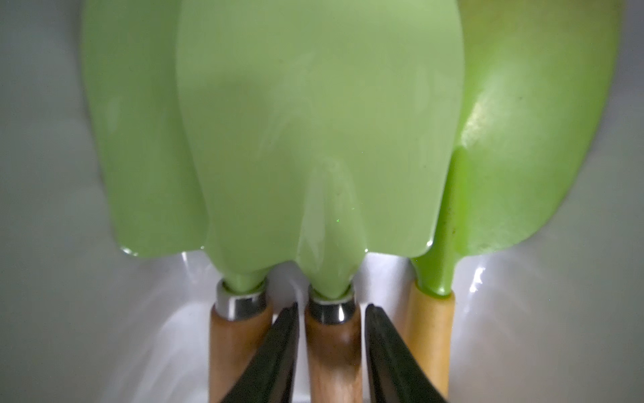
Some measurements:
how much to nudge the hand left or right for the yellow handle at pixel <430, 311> Right: 4 cm
